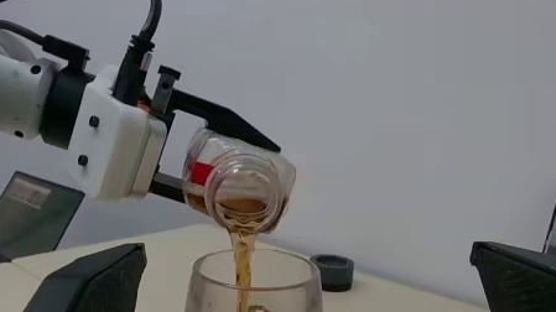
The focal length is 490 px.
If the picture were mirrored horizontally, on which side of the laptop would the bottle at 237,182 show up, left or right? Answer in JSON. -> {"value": "left"}
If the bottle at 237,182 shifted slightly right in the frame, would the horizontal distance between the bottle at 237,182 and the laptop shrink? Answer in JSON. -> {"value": "no"}
